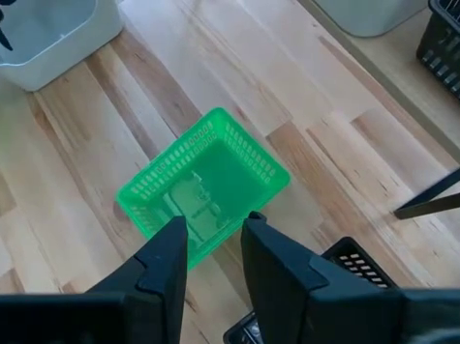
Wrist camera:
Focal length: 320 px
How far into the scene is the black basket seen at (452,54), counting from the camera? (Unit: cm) Around 19.1 cm
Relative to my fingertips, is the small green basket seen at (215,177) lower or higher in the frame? Higher
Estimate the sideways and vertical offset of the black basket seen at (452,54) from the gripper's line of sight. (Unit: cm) Right by 15.3 cm; up by 5.8 cm
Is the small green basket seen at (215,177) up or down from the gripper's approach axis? Down
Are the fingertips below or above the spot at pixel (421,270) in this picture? Above
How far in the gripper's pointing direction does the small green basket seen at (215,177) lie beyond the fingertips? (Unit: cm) Around 26.5 cm
